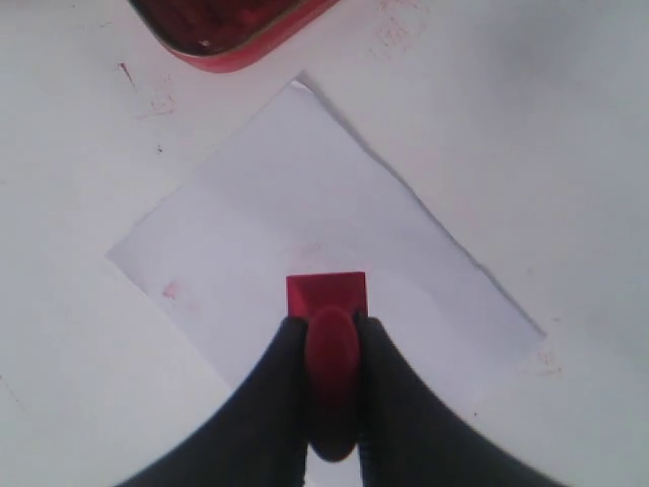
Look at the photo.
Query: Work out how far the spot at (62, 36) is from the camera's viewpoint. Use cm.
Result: ~21.1 centimeters.
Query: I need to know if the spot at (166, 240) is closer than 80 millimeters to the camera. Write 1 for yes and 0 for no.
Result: 0
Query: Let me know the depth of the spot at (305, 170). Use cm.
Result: ~20.3 centimeters.
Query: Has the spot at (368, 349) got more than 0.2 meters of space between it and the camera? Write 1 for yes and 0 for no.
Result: 0
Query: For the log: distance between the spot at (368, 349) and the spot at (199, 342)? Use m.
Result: ~0.123 meters.
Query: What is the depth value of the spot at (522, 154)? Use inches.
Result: ~7.8 inches.
